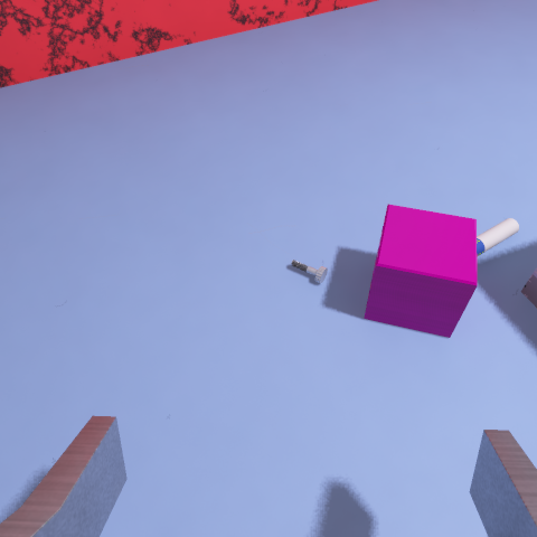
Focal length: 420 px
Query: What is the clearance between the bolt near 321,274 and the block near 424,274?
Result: about 25 millimeters
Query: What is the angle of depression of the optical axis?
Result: about 49°
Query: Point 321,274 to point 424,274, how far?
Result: about 63 millimeters
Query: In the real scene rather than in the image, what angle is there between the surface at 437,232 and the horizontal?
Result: about 0°
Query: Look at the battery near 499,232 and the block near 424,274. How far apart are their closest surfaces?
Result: about 13 millimeters
